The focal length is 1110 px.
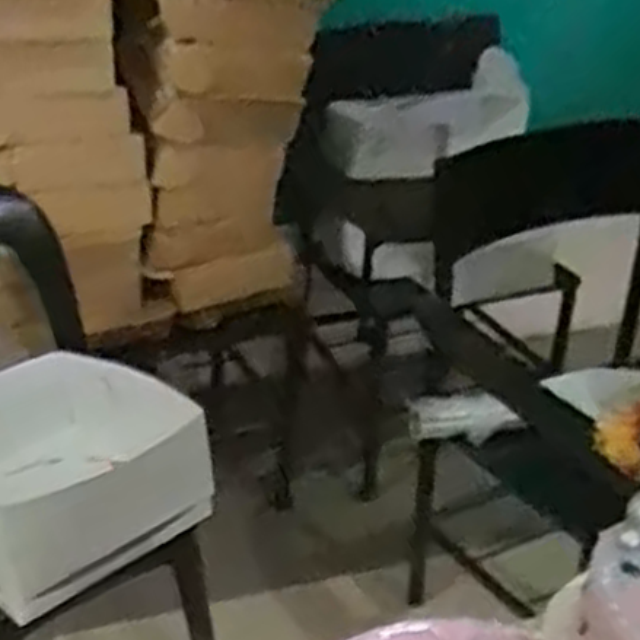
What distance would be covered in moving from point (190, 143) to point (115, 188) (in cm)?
13.2

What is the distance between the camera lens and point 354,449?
2.134 meters

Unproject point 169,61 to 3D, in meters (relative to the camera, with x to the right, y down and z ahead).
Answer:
(-0.220, -0.375, 1.628)

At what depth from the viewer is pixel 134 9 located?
1606 mm

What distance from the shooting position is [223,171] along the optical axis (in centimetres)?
170.8

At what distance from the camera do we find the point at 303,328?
2191 millimetres

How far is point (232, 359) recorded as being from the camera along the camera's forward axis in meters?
2.220

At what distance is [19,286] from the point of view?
63.99 inches

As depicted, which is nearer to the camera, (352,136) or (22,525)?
(22,525)

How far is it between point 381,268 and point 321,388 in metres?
0.342

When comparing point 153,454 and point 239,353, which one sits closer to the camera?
point 153,454

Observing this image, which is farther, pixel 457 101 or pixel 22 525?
pixel 457 101

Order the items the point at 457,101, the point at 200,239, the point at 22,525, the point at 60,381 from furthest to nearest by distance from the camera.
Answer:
the point at 457,101 > the point at 200,239 > the point at 60,381 > the point at 22,525

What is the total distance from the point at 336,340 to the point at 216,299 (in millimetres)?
410

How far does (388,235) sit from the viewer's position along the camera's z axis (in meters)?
1.885

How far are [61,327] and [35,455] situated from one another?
25.9 cm

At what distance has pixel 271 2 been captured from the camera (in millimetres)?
1589

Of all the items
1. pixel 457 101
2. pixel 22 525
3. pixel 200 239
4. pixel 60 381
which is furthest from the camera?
pixel 457 101

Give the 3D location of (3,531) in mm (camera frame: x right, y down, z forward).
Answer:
(-359, 239, 1225)

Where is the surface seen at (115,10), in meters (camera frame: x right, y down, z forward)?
(-0.293, -0.441, 1.597)

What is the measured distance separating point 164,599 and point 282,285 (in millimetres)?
558

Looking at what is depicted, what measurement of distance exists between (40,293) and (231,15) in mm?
490

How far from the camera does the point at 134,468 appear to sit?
1272 mm
